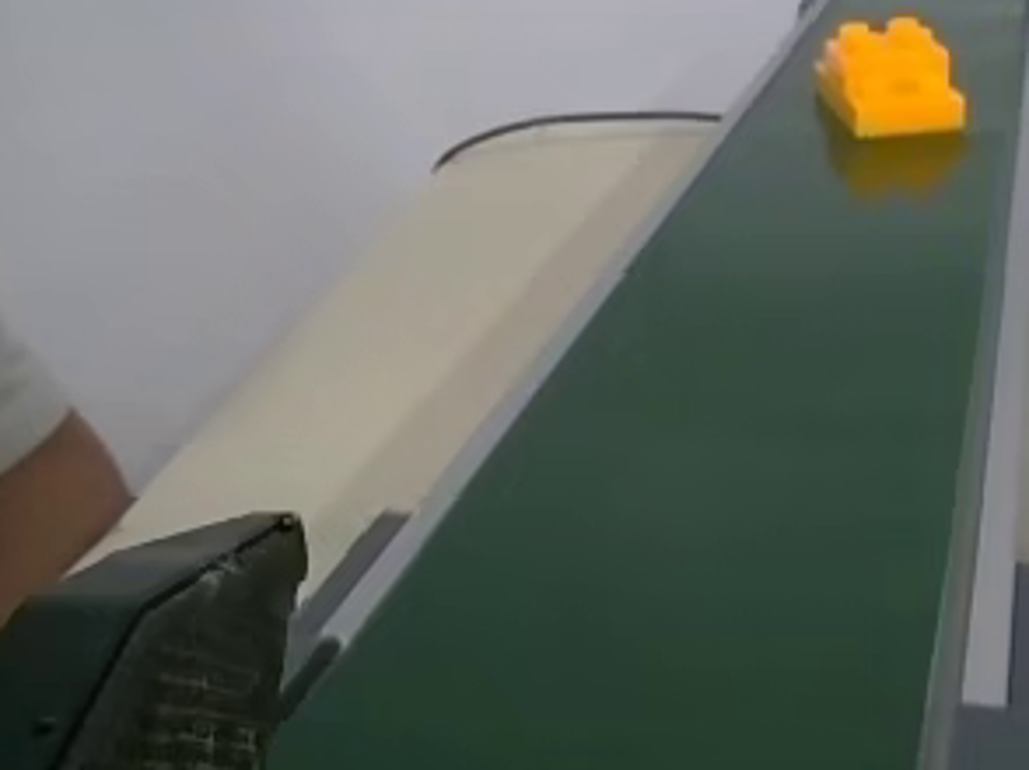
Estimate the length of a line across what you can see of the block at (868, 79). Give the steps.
Physical size ≈ 4.2 cm
Edge pixels: (820, 82), (953, 75)
Size in the image = sqrt((953 - 820)^2 + (82 - 75)^2) = 133 px
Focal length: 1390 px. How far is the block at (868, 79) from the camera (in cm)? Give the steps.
Distance from the camera = focal length * physical size / size in the image = 1390 * 4.2 / 133 = 43.9 cm
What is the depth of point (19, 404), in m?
0.653
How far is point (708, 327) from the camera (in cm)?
29.0
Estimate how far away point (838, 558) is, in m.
0.211
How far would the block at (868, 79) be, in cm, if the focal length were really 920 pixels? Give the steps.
Distance from the camera = focal length * physical size / size in the image = 920 * 4.2 / 133 = 29.1 cm
